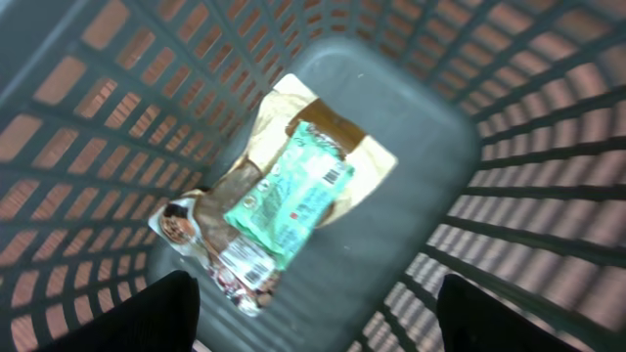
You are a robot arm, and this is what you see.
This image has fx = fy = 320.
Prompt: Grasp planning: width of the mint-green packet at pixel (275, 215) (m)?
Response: Around 0.065 m, I'd say.

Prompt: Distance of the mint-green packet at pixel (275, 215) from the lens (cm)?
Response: The camera is 29.6 cm from the mint-green packet at pixel (275, 215).

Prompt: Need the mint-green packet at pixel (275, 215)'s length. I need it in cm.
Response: It's about 12.4 cm long.

